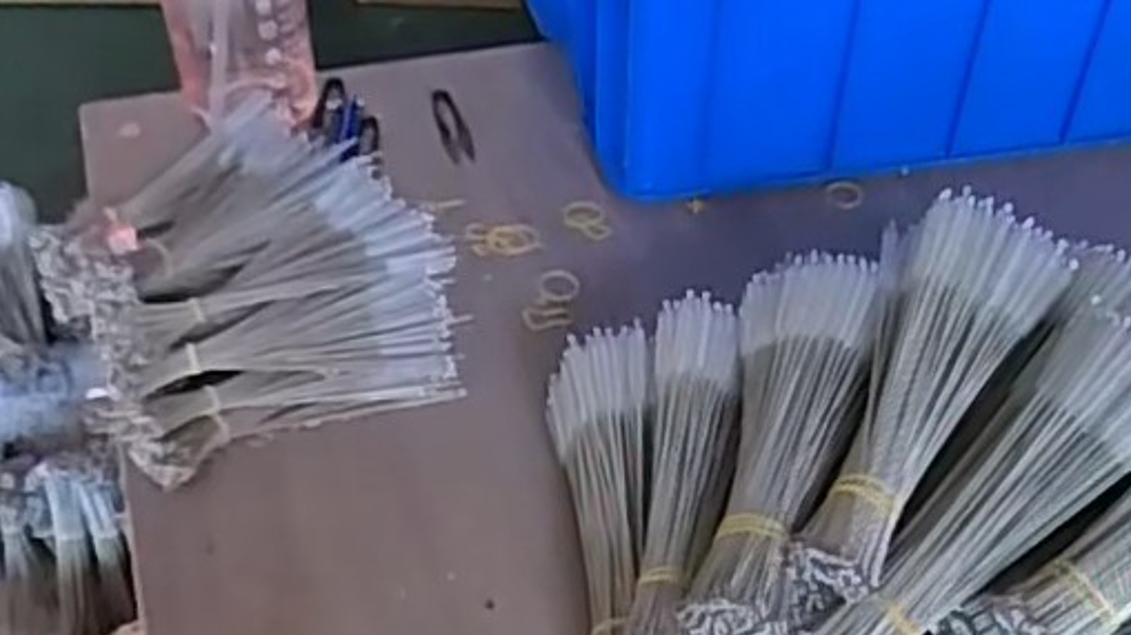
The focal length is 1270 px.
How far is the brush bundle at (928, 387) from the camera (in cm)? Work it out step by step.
Edges: (1031, 219), (806, 573)
True size ≈ 22.3 cm
Size in pixels = √((1031 - 806)² + (573 - 219)²) = 419 px
Depth = focal length · true size / size in pixels = 1270 · 22.3 / 419 = 67.6 cm
